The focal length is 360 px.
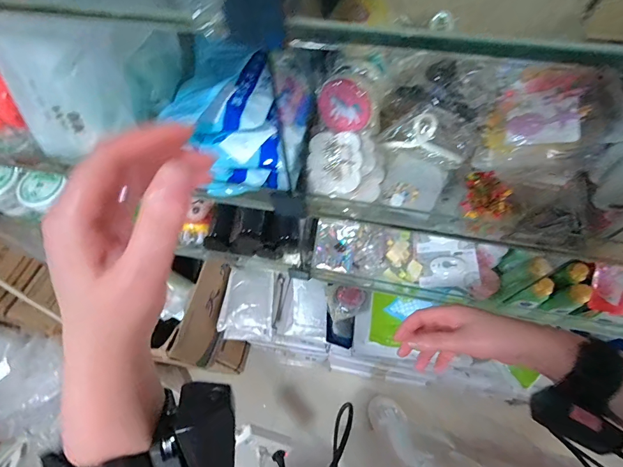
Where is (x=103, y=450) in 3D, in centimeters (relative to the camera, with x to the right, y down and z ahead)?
(-10.5, 11.0, 18.1)

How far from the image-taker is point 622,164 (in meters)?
0.394

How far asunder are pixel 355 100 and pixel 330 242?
0.910 ft

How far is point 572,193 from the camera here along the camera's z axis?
1.453ft

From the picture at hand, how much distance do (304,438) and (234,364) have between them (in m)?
0.345

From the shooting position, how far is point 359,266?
2.182ft

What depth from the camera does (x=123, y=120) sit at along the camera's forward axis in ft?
1.418

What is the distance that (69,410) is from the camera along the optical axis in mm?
178

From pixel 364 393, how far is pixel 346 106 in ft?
3.676

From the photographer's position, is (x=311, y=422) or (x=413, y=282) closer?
(x=413, y=282)

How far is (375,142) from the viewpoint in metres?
0.464

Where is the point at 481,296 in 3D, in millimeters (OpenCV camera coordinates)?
(303, 112, 636)

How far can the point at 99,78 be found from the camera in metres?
0.390

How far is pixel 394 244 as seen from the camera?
0.676 meters

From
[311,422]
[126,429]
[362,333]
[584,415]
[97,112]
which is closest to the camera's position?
[126,429]

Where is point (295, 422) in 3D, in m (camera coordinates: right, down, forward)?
(-0.054, 0.653, 1.234)

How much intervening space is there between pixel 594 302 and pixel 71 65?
757 millimetres

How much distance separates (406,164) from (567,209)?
0.202 metres

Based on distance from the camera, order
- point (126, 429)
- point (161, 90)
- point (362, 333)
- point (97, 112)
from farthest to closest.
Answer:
1. point (362, 333)
2. point (161, 90)
3. point (97, 112)
4. point (126, 429)

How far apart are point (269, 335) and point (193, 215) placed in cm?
38.9

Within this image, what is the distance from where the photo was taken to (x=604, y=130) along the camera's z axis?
14.92 inches

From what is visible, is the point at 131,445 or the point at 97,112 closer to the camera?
the point at 131,445

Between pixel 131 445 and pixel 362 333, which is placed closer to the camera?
pixel 131 445
